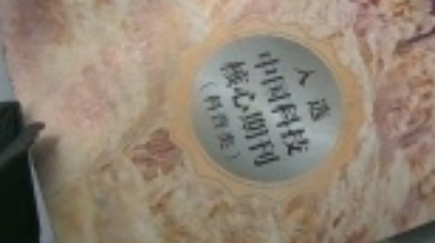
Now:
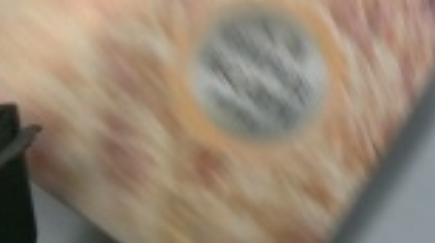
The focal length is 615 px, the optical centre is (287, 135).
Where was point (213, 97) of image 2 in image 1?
moved
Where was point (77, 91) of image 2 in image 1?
moved
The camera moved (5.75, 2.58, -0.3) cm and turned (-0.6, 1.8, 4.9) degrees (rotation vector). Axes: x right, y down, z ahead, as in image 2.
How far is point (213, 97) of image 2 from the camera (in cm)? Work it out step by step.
In image 1: it moved, so can't triangulate
Depth by eye ≈ 11.2 cm
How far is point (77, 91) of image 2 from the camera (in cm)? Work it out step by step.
In image 1: it moved, so can't triangulate
Depth by eye ≈ 11.0 cm
